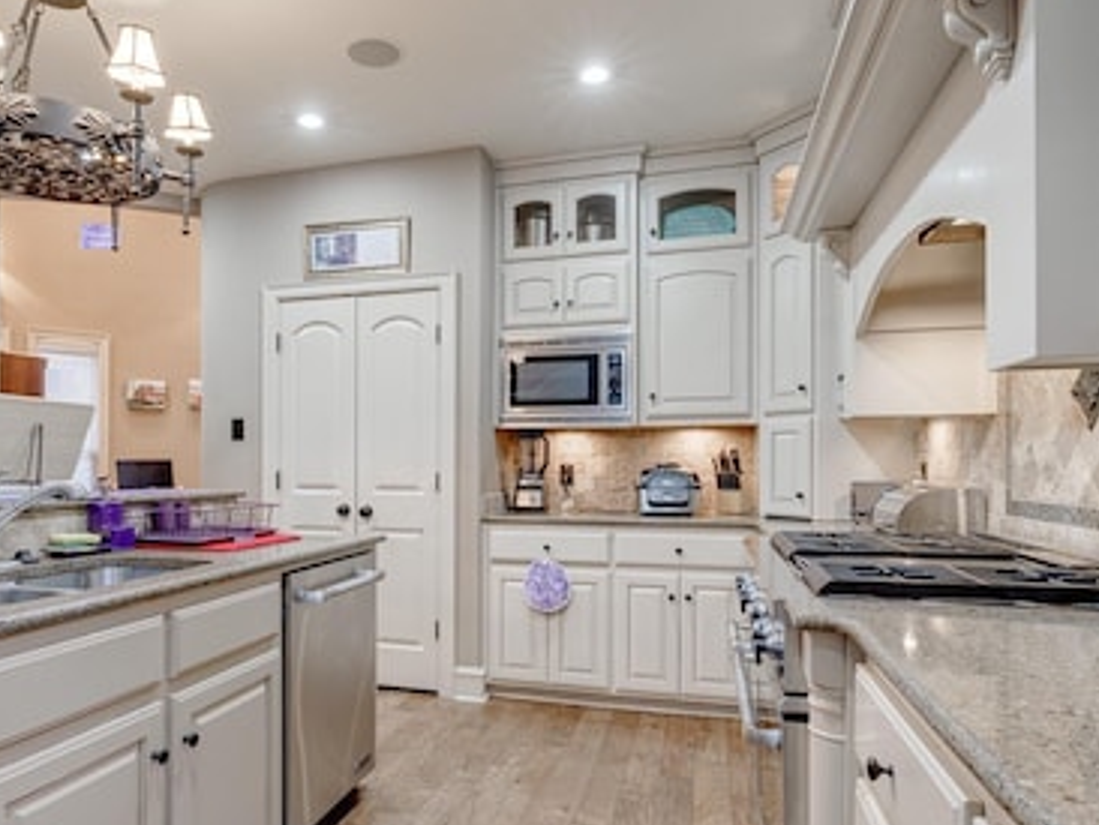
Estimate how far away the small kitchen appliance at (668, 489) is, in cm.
409.8
